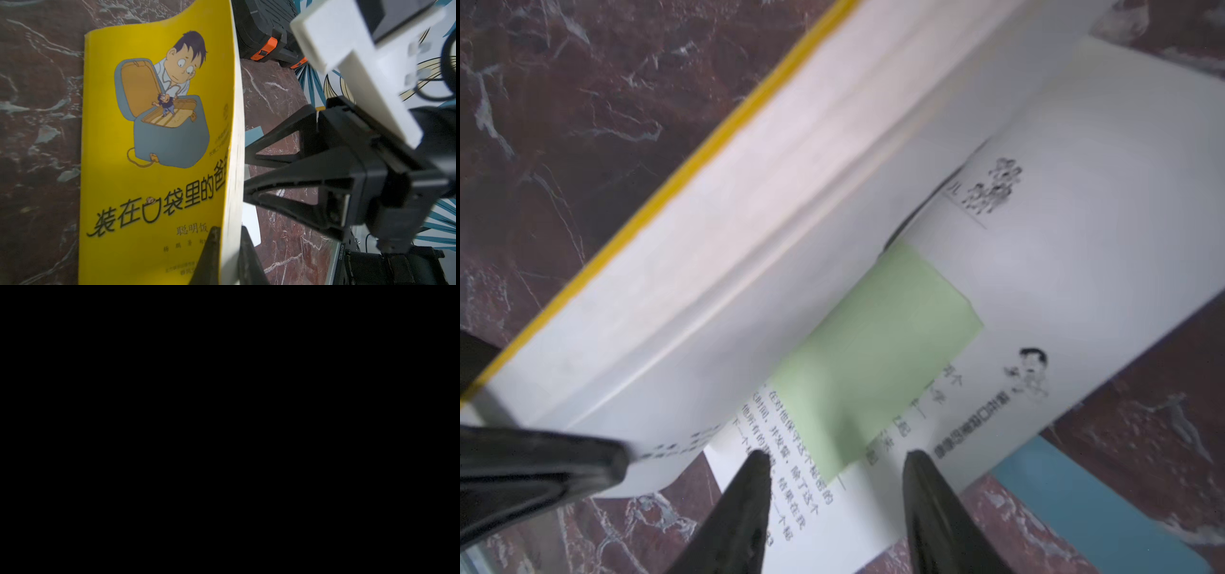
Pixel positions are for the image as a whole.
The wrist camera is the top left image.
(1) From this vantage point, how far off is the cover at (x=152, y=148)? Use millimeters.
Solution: 129 millimeters
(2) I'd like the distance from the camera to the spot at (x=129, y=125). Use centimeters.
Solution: 13.7 centimeters
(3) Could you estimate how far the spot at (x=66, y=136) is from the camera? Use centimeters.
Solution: 12.3 centimeters
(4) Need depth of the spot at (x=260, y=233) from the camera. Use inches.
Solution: 8.8 inches
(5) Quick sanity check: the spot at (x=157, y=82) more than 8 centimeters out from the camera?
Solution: Yes
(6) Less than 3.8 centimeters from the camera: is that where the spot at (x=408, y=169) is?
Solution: No
